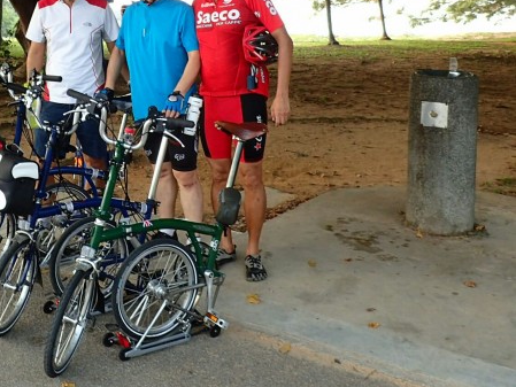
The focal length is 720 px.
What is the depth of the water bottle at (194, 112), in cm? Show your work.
Edges: (196, 94), (190, 135)
Physical size ≈ 22.6 cm
Size in the image = √((196 - 190)² + (135 - 94)²) = 41 px
Depth = focal length × physical size / size in the image = 720 × 22.6 / 41 = 396.9 cm
